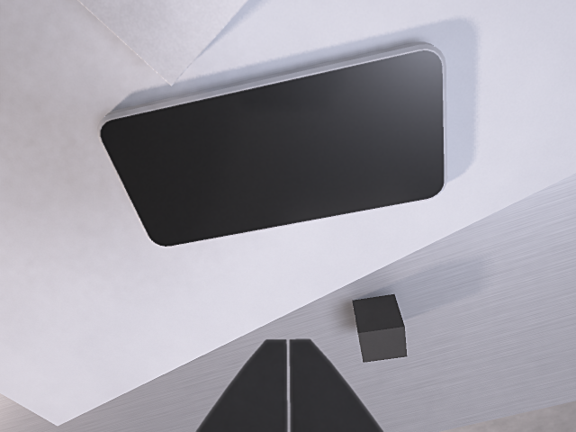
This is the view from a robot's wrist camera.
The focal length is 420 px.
For alignment with pixel (109, 35), is a rightward move of the end effector required?
no
Is the block located at (380, 328) less than 0.09 m from where the fingers end?
no
How far are the tips of the gripper jaws from the phone located at (285, 147) in m? Roughly is fine. Tell me briefly.
It's 0.10 m.
Are my fingertips within 0.094 m of pixel (514, 89)?
no
